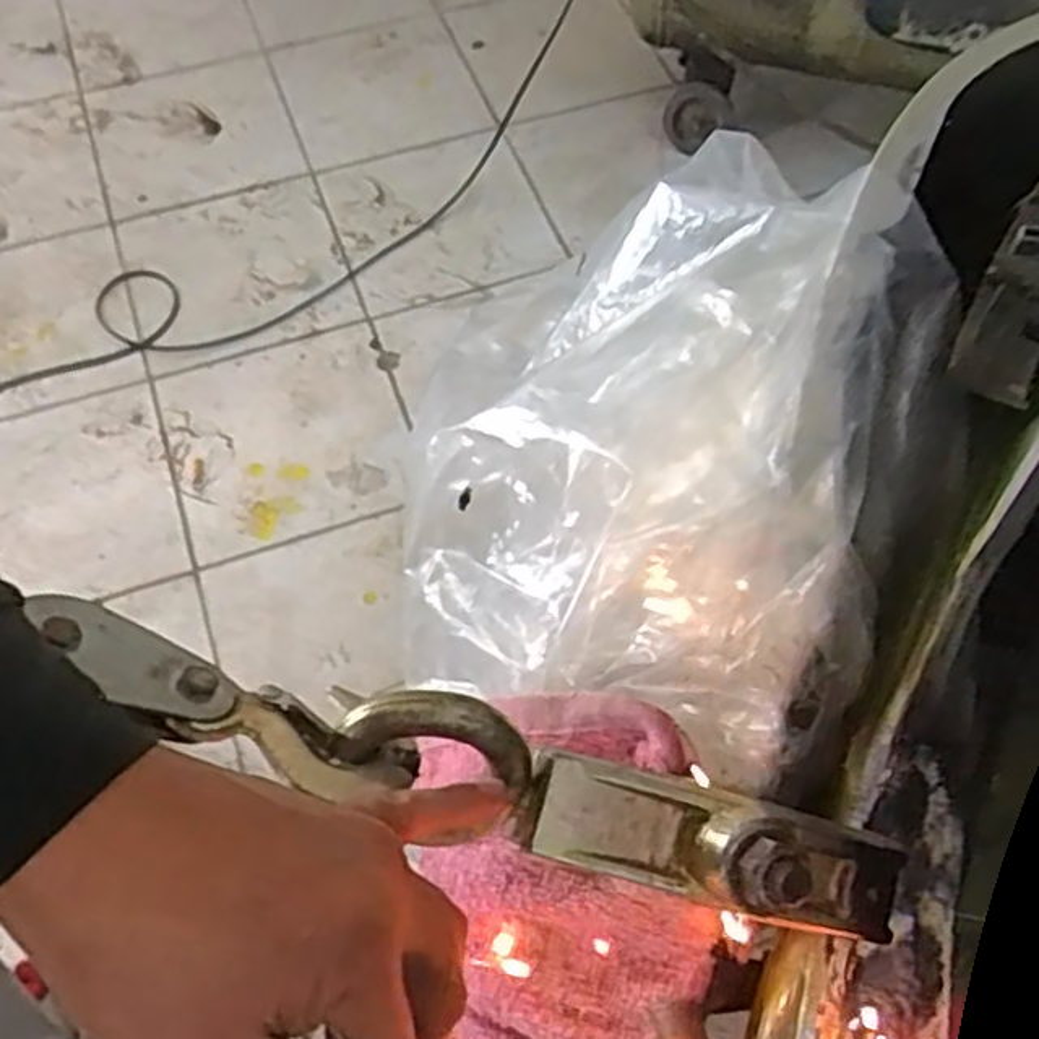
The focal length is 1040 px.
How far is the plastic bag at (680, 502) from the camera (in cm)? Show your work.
Endpoints: (893, 181), (700, 765)
Real span ≈ 29.1 cm
Span in pixels = √((893 − 700)² + (765 − 181)²) = 615 px
Depth = focal length × real span / span in pixels = 1040 × 29.1 / 615 = 49.2 cm
